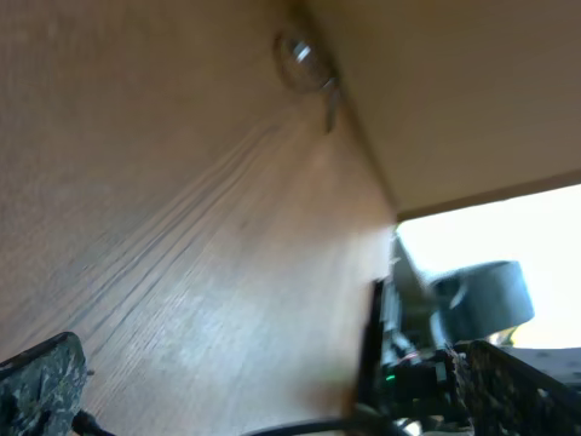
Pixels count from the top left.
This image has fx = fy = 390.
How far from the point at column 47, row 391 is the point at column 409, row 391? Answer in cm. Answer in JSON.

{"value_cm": 49.3}

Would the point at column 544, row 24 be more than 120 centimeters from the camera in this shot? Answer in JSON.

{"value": false}

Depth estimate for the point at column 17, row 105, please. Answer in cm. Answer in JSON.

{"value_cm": 21.8}

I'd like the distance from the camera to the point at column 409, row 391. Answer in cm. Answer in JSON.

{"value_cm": 49.1}

